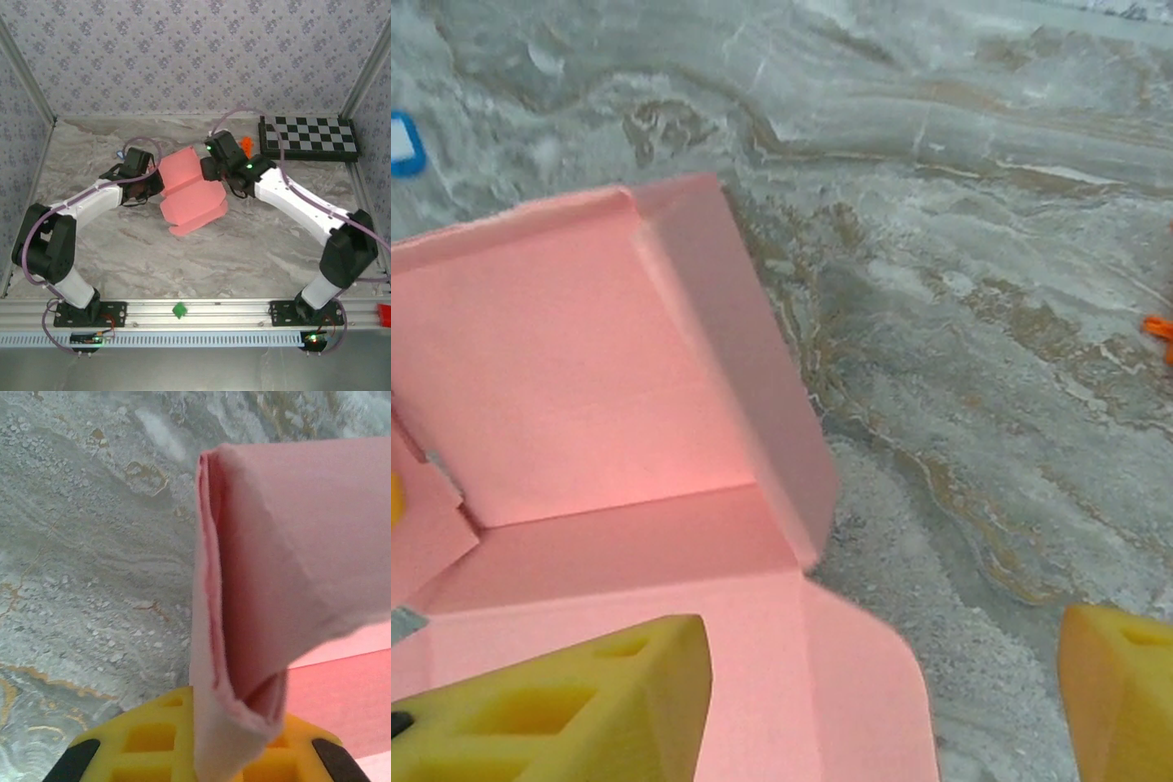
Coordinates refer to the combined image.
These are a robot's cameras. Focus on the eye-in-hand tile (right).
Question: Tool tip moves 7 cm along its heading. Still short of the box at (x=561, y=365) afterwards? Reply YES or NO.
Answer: YES

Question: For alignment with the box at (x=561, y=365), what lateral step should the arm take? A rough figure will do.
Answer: left by 0.10 m

